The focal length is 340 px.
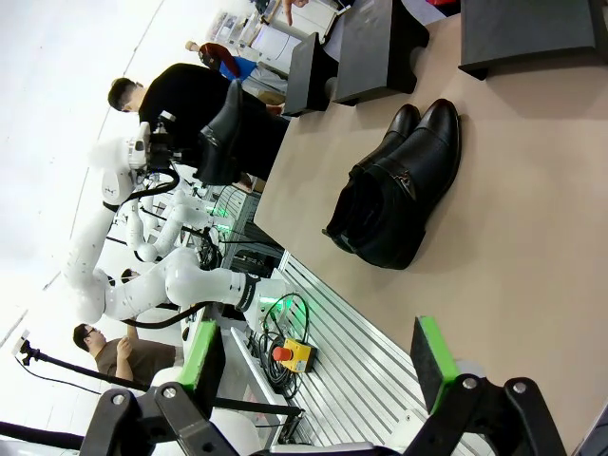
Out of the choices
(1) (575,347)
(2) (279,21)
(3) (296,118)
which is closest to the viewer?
(1) (575,347)

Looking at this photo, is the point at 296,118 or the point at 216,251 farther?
the point at 216,251

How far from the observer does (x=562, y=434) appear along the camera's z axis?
0.215 meters

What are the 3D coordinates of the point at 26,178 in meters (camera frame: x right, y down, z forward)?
(-3.977, -0.815, 3.700)

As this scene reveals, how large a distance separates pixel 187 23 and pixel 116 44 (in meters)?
1.002

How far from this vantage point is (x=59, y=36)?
126.01 inches

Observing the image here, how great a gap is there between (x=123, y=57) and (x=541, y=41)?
480.7cm

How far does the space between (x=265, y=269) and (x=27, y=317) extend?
10.064 ft

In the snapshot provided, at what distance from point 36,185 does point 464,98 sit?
5289mm

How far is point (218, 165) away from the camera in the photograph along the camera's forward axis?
820 millimetres

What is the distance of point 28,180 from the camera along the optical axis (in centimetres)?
373.0

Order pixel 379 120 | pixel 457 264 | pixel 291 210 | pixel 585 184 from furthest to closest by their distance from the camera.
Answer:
pixel 291 210
pixel 379 120
pixel 457 264
pixel 585 184

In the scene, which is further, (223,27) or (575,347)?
(223,27)

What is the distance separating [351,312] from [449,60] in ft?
1.967

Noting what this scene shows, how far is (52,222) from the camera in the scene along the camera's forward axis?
13.371 feet

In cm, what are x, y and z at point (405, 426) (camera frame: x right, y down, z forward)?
(17.9, 34.0, 52.9)

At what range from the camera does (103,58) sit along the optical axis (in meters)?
3.571

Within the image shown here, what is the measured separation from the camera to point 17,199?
12.222 ft

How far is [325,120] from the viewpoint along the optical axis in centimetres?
95.0

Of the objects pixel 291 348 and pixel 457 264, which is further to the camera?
pixel 291 348

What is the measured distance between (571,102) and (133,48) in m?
4.831

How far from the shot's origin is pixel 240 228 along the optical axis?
2.229m

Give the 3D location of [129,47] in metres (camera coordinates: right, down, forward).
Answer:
(-2.311, -2.473, 3.648)
